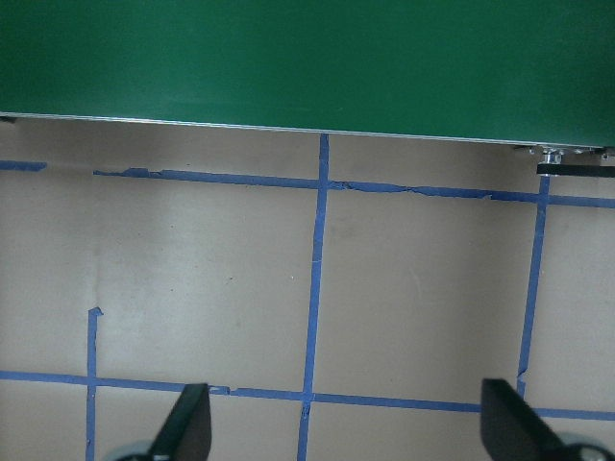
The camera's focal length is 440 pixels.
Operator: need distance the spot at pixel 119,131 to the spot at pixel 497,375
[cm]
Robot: 50.2
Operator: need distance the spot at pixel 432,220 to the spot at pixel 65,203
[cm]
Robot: 40.7
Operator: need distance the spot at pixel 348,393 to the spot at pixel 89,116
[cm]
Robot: 39.5
